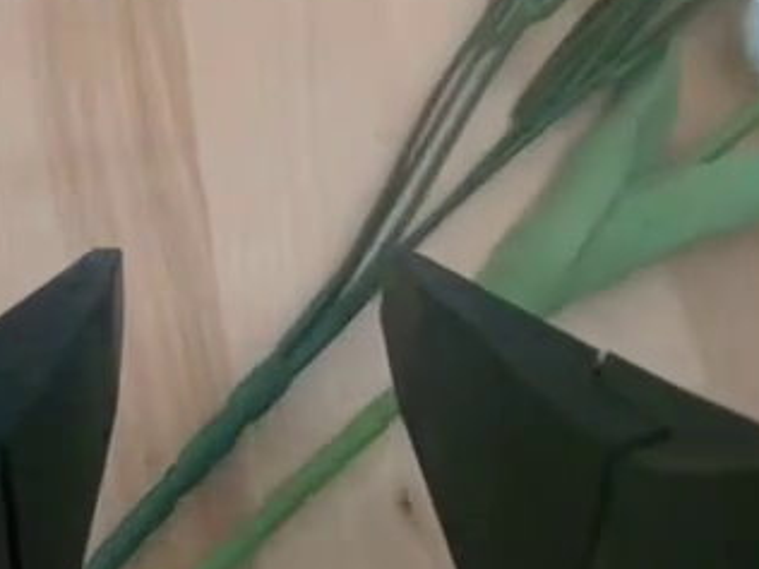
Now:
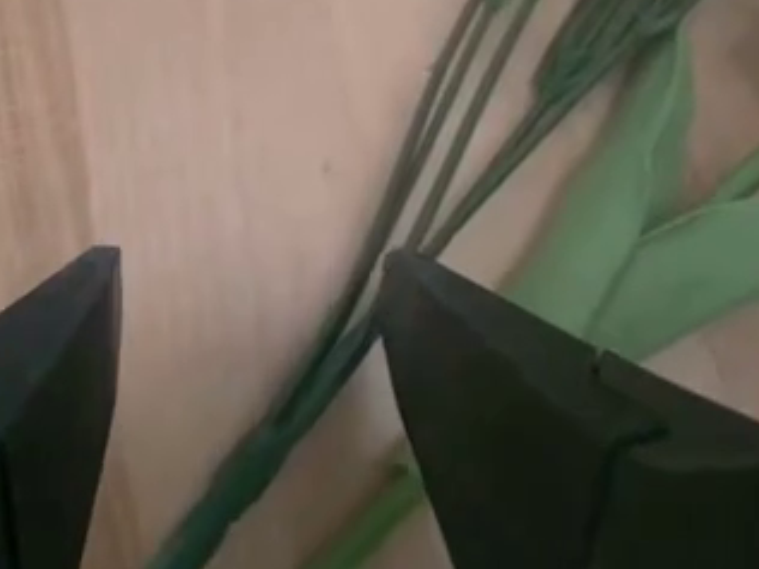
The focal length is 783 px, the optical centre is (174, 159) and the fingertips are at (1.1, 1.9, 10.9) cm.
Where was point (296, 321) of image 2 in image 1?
[316, 280]
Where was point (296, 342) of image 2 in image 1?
[311, 293]
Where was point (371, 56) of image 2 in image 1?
[416, 48]
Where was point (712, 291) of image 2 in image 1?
[677, 229]
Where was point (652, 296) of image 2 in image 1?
[627, 238]
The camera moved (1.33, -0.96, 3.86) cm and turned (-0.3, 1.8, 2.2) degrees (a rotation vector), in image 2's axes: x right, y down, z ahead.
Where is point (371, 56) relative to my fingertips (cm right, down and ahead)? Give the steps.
Same point in image 1: (416, 48)
Lens distortion: small
With the camera's turn undone = (416, 48) rotated by (0.3, -1.8, -2.2) degrees = (385, 36)
Shift in y = 36 - 56 = -20 px
Pixels from centre = 36 - 159 = -123 px
Depth = (focal length * move down - pixels from centre * move ahead) / shift = (783 * (-0.96) - (-123) * 3.86) / (-20) = (-751.68 - (-474.78)) / (-20) = -276.9 / (-20) = 13.8 cm
Right of the camera = (x - centre x) * depth / focal length = (371 - 174) * 13.8 / 783 = 3.5 cm
Down from the camera = (y - centre y) * depth / focal length = (56 - 159) * 13.8 / 783 = -1.8 cm
Offset = (right, down, depth) - fingertips = (3.5, -1.8, 13.8) - (1.1, 1.9, 10.9) = (2.4, -3.7, 2.9) cm
Between the fingers? no
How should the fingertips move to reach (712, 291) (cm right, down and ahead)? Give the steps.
Same point in image 1: (677, 229)
Lens distortion: small
With the camera's turn undone = (677, 229) rotated by (0.3, -1.8, -2.2) degrees = (645, 205)
Shift in y = 205 - 291 = -86 px
Pixels from centre = 205 - 159 = 46 px
Depth = (focal length * move down - pixels from centre * move ahead) / shift = (783 * (-0.96) - 46 * 3.86) / (-86) = (-751.68 - 177.56) / (-86) = -929.24 / (-86) = 10.8 cm
Right of the camera = (x - centre x) * depth / focal length = (712 - 174) * 10.8 / 783 = 7.4 cm
Down from the camera = (y - centre y) * depth / focal length = (291 - 159) * 10.8 / 783 = 1.8 cm
Offset = (right, down, depth) - fingertips = (7.4, 1.8, 10.8) - (1.1, 1.9, 10.9) = (6.3, -0.1, -0.1) cm
Between the fingers? no
